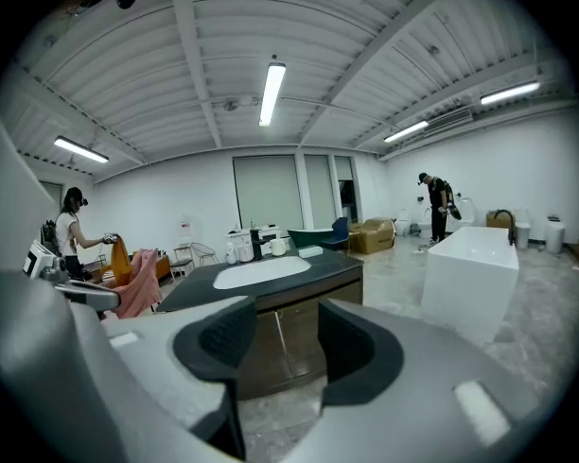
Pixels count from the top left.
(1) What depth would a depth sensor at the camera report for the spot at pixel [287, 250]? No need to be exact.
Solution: It's roughly 93 centimeters from the lens.
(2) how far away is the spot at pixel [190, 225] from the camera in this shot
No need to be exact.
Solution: Around 271 centimeters.
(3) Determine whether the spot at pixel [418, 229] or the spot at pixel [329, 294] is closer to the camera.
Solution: That's the spot at pixel [329, 294].
